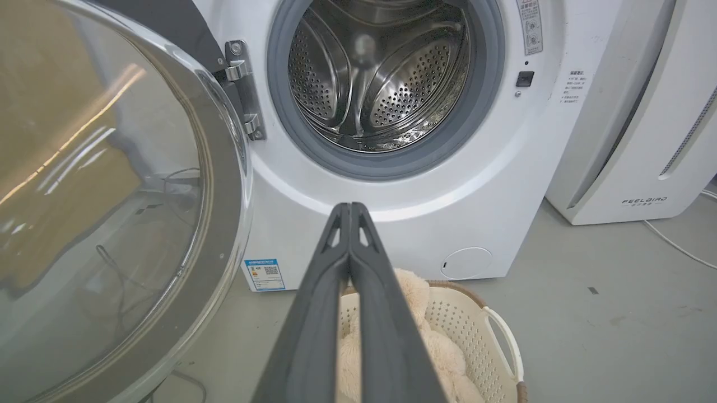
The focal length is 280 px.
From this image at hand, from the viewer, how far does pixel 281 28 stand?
350 mm

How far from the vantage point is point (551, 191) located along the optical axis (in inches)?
34.09

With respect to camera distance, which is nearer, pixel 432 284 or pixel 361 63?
pixel 432 284

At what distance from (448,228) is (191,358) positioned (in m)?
0.586

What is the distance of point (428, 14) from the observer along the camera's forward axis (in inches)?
21.05

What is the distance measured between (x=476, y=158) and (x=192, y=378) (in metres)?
0.679

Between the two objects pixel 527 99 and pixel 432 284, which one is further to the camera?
pixel 432 284

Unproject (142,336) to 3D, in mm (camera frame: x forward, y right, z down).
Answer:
(260, -207, 140)

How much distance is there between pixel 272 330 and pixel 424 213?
41.3 centimetres

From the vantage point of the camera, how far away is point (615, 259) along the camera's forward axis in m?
0.695

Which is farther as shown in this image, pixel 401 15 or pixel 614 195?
pixel 614 195

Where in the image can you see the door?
(111, 184)

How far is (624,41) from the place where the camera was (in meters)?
0.565

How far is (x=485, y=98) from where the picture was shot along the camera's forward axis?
407 millimetres

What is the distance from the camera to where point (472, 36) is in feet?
1.212

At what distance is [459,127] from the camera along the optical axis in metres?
0.440

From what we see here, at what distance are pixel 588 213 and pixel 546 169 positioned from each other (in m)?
0.469

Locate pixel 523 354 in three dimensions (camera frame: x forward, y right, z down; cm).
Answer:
(52.6, 33.8, 31.7)
